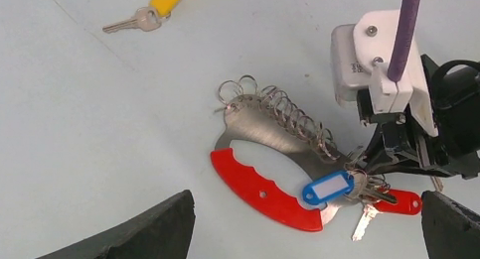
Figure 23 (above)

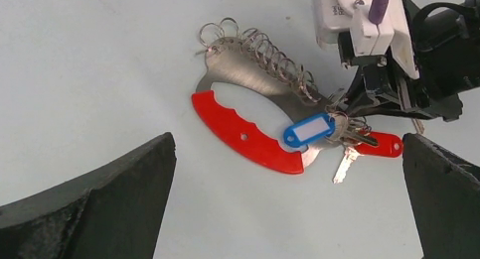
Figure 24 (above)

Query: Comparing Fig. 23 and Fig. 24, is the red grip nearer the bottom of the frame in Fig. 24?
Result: No
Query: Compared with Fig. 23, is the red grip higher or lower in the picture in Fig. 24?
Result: Higher
